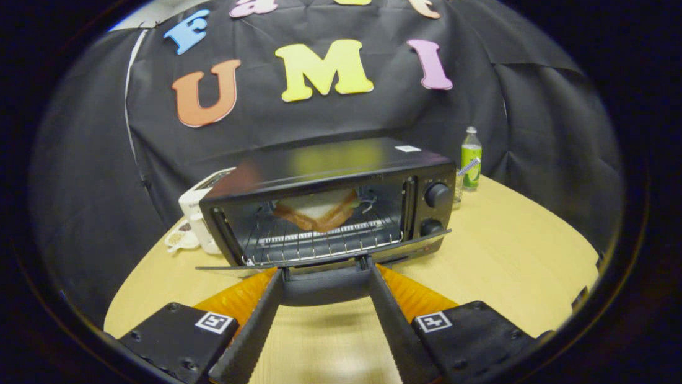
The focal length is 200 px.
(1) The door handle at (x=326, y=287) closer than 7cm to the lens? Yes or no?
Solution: no
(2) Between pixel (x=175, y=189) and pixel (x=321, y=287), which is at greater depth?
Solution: pixel (x=175, y=189)
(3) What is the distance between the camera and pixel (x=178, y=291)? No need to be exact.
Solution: 23cm
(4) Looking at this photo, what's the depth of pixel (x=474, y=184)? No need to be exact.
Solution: 46cm
